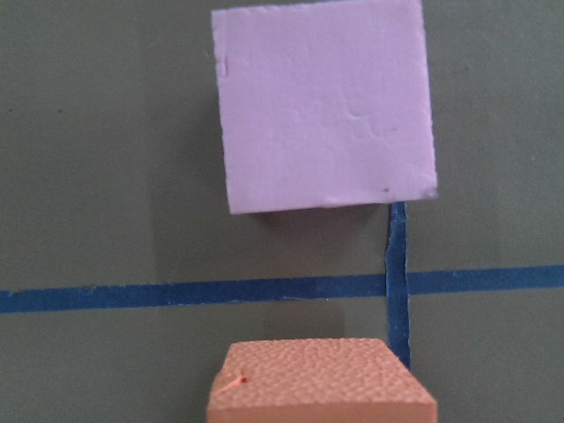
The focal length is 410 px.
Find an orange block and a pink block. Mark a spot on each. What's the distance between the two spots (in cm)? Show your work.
Orange block: pixel (293, 381), depth: about 12.1 cm
Pink block: pixel (323, 81), depth: about 11.9 cm
Offset in the image plane: about 8.8 cm
Depth offset = 12.1 - 11.9 = 0.2 cm
Distance = sqrt(offset in the image plane^2 + depth offset^2) = sqrt(8.8^2 + 0.2^2) = 8.8 cm
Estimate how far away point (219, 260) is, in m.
0.177
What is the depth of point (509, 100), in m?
0.181
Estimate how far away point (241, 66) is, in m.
0.118
